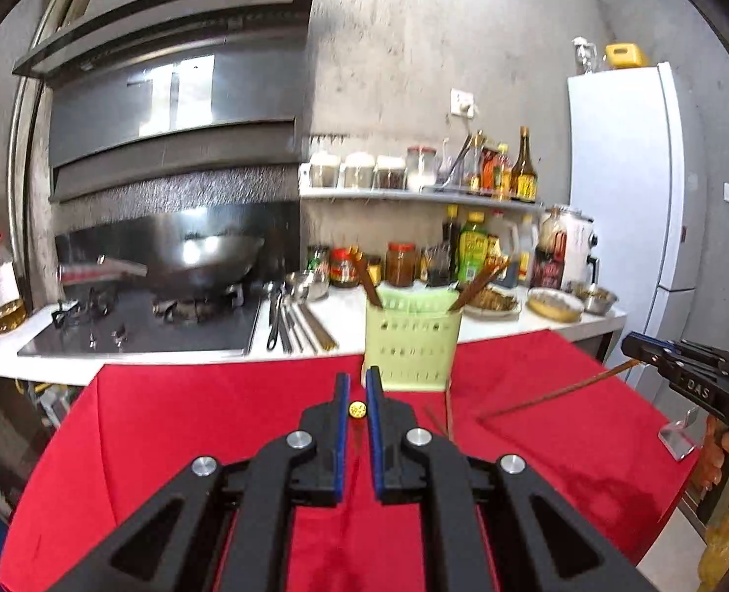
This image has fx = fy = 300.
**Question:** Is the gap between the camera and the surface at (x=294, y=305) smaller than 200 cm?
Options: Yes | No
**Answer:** Yes

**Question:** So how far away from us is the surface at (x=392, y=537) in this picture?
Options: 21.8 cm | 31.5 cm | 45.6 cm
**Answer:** 21.8 cm

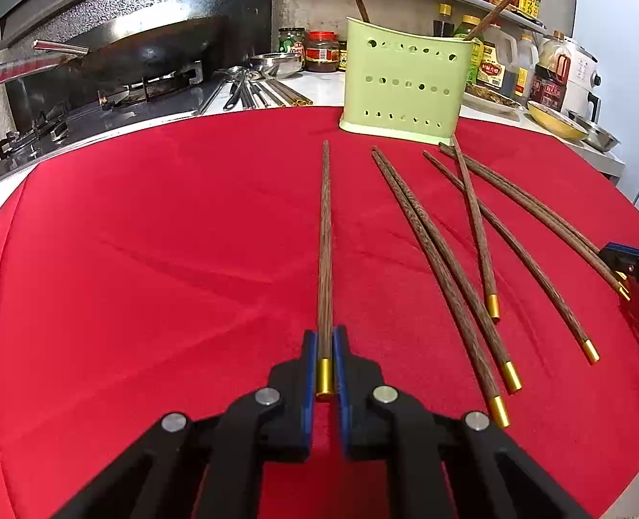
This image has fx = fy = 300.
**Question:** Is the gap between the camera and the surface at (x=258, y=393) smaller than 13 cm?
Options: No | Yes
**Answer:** Yes

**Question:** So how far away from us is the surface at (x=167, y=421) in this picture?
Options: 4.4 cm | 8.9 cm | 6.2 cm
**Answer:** 6.2 cm

